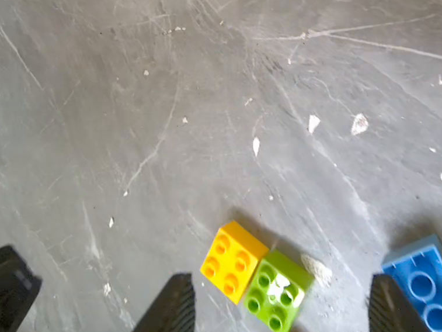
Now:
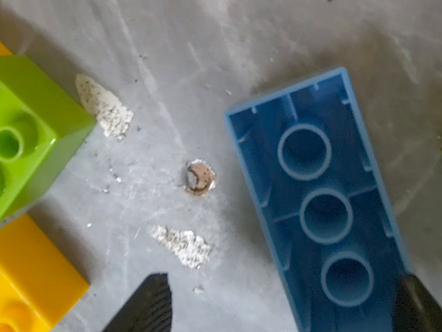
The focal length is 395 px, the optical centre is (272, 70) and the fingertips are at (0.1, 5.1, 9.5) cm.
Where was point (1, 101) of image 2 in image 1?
[278, 278]
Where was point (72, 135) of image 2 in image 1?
[308, 289]
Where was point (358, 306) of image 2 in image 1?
out of view
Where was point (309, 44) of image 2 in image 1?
[413, 221]
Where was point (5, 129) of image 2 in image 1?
[283, 292]
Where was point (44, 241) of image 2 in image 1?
out of view
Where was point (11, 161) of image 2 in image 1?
[288, 306]
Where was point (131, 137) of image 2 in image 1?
[334, 284]
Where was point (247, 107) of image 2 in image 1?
[389, 264]
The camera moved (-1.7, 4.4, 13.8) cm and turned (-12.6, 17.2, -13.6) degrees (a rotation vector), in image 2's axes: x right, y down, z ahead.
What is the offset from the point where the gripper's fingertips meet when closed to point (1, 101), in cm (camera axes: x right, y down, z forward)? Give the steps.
Same point in image 1: (278, 278)
Lens distortion: small
Corrected for the turn = (278, 278) rotated by (12.6, -17.2, 13.6) degrees = (123, 168)
Shift in x = 123 − 1 = 122 px
Pixels from centre = 123 − 272 = -149 px
Depth = (focal length × move right − pixels from centre × move ahead) ÷ shift = (395 × (-1.7) − (-149) × 13.8) ÷ 122 = (-671.5 − (-2056.2)) ÷ 122 = 1384.7 ÷ 122 = 11.3 cm
Right of the camera = (x − centre x) × depth ÷ focal length = (1 − 272) × 11.3 ÷ 395 = -7.8 cm
Down from the camera = (y − centre y) × depth ÷ focal length = (101 − 70) × 11.3 ÷ 395 = 0.9 cm
Offset = (right, down, depth) − fingertips = (-7.8, 0.9, 11.3) − (0.1, 5.1, 9.5) = (-7.9, -4.2, 1.8) cm
Is that point where the fingertips would close? no
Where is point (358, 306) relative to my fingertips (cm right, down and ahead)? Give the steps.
Same point in image 1: out of view, so can't triangulate
Estimated depth ≈ 10.8 cm
Right of the camera ≈ 2.3 cm
Down from the camera ≈ 6.0 cm
Offset = (right, down, depth) − fingertips = (2.3, 6.0, 10.8) − (0.1, 5.1, 9.5) = (2.2, 0.9, 1.3) cm
Is that point where the fingertips would close? maybe
